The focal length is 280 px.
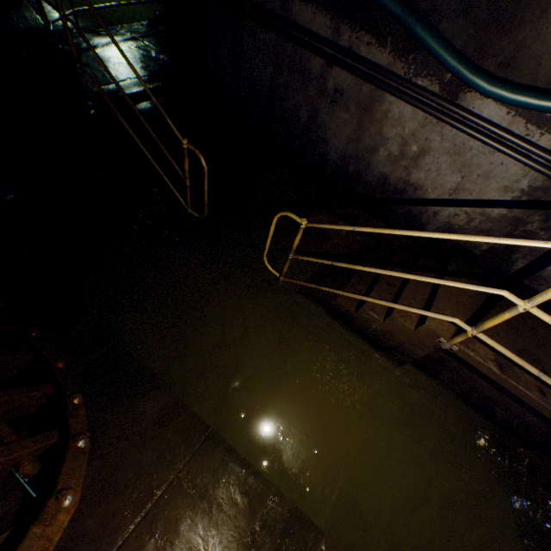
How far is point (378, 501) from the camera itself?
254cm

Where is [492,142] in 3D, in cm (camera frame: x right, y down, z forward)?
(196, -120, 249)

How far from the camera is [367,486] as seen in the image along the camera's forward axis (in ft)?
8.50

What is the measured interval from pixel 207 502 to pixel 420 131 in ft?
12.9

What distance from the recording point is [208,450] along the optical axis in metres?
2.38

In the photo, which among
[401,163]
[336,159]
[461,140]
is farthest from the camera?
[336,159]

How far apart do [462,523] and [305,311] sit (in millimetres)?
2496

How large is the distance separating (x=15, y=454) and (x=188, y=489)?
1.53 m

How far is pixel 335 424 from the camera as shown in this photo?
284cm

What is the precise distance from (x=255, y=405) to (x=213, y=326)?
95cm

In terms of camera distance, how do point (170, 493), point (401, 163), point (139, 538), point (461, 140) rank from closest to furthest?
1. point (139, 538)
2. point (170, 493)
3. point (461, 140)
4. point (401, 163)

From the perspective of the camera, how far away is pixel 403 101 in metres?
2.71

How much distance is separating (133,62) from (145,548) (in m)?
5.65

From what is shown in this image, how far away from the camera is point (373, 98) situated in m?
2.92

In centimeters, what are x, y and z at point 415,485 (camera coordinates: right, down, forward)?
(136, 204, 268)

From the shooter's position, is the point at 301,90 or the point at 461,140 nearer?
the point at 461,140

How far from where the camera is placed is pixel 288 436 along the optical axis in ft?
8.81

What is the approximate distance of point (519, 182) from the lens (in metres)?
2.63

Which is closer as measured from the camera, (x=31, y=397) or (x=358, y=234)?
(x=31, y=397)

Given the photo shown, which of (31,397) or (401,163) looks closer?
(31,397)

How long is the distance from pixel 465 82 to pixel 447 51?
29cm

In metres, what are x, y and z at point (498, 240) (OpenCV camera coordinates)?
(1.41, -0.22, 1.74)

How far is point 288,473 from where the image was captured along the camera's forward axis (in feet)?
8.28
